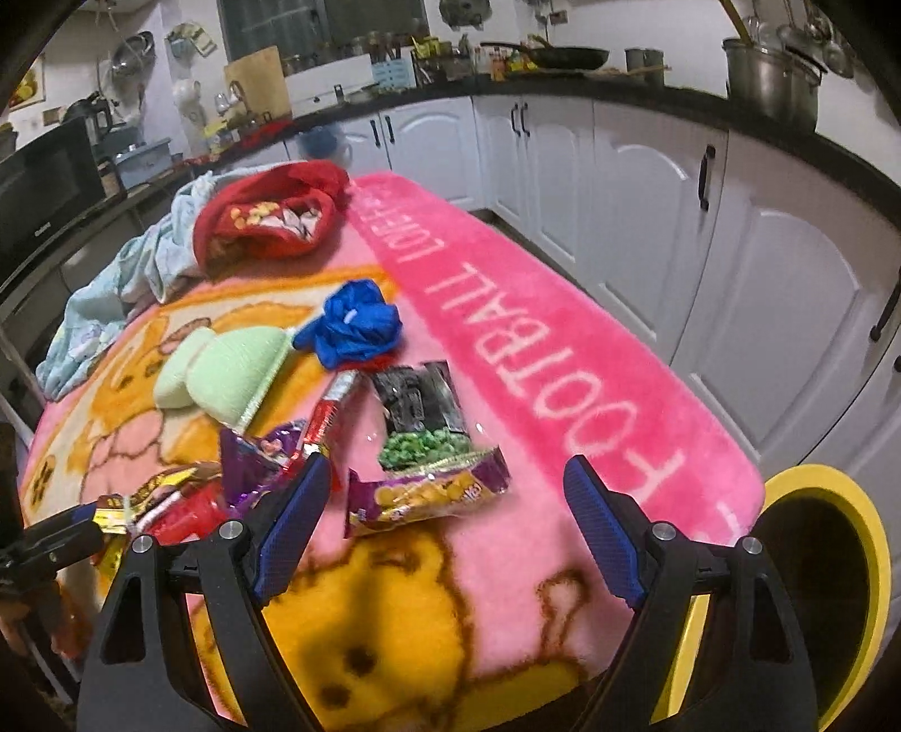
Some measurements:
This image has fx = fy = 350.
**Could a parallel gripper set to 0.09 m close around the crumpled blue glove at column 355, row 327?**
Yes

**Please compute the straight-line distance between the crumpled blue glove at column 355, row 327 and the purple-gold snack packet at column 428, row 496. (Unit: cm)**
About 12.2 cm

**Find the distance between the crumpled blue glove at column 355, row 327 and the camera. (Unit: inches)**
About 8.5 in

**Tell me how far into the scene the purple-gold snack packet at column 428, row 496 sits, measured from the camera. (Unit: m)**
About 0.139 m

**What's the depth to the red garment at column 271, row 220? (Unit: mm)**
About 307 mm

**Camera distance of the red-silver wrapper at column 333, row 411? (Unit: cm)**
About 17.4 cm

